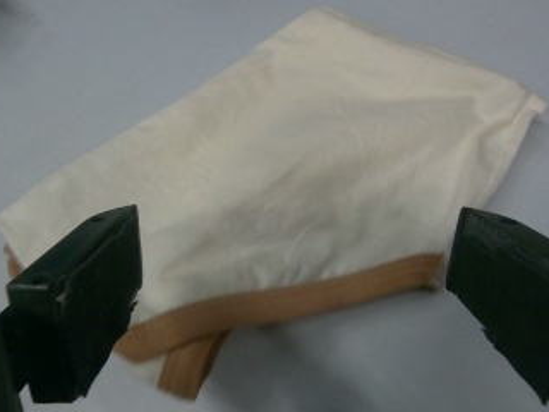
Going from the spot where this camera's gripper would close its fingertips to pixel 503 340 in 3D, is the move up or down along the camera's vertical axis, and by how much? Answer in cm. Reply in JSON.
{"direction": "down", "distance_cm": 2.0}

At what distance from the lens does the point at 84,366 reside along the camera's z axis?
67mm

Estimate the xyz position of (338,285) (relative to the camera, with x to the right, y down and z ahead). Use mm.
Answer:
(25, 31, 145)

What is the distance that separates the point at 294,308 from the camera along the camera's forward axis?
13.6cm

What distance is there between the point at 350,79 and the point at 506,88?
0.074m

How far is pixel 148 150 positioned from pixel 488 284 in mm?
151

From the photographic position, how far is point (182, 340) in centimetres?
11.4

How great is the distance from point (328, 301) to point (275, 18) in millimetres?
215

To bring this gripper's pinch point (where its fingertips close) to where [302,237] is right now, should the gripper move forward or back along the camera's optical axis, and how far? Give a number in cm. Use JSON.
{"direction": "forward", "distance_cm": 4.5}

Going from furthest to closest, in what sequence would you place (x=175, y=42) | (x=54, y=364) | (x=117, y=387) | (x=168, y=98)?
(x=175, y=42)
(x=168, y=98)
(x=117, y=387)
(x=54, y=364)

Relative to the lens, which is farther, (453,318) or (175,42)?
(175,42)

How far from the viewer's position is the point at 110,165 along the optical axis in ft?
0.567

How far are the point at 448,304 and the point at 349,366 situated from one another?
0.151ft

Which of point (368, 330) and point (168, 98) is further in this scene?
point (168, 98)

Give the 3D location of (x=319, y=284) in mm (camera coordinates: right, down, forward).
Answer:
(17, 30, 144)

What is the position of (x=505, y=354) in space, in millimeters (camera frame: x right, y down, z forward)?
(48, 31, 79)

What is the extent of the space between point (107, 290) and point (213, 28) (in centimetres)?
24.7

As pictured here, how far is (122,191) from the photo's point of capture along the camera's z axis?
0.167m

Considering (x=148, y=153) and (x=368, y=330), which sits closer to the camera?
(x=368, y=330)

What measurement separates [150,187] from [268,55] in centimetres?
10.7

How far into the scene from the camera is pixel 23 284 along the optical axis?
0.059 metres

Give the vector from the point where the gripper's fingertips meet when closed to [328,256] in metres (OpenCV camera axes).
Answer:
(0.019, 0.012, 0.042)

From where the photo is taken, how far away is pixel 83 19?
30.5cm

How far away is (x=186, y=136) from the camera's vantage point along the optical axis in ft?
0.606

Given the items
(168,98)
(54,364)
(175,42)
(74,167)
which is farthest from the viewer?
(175,42)

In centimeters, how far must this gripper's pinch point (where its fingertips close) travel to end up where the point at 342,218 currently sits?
5.5

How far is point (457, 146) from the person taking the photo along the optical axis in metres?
0.173
